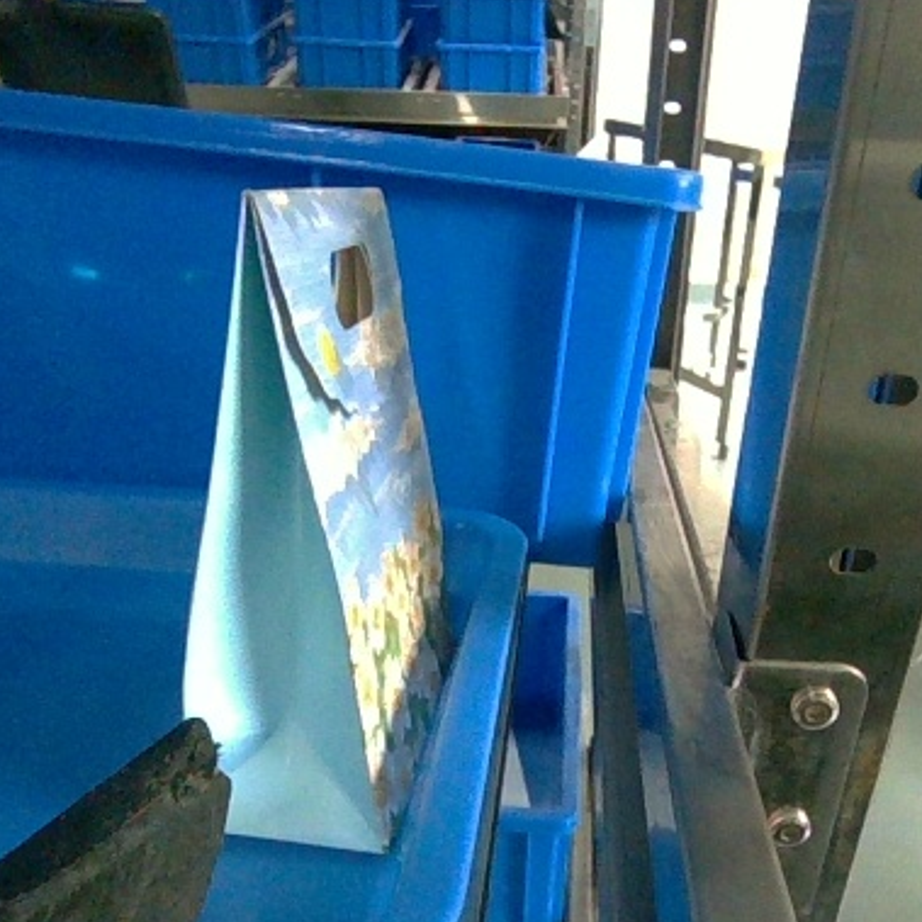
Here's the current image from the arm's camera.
Measured along the approach axis, the fingertips are short of the flower gift bag at (315, 670) by 11.1 cm.
In the photo, the flower gift bag at (315, 670) is found to the left of the gripper.
